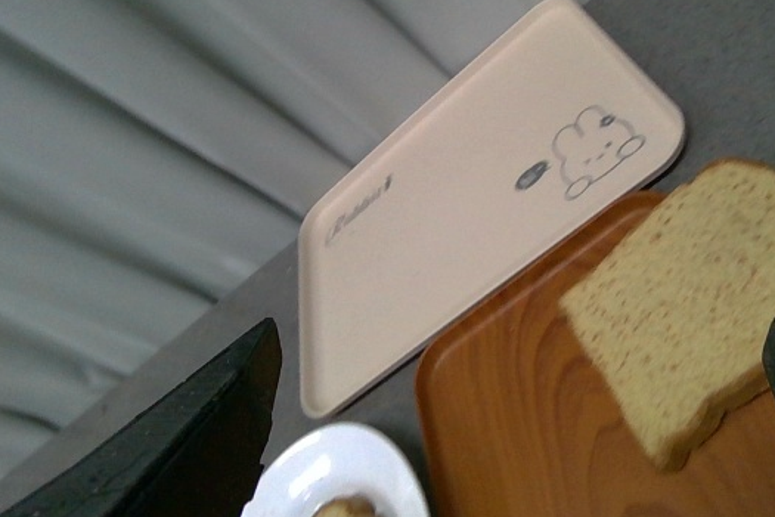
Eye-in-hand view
Prompt: In this image, how far are the gripper's fingertips from the plate near x=344, y=458? Give it in centimeters.
Response: 35.9 centimetres

Prompt: Which way is the orange wooden tray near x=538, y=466, left or right of the gripper jaws?
Response: right

Prompt: According to the camera on the gripper, do we move up or down to point at the orange wooden tray?
Response: down

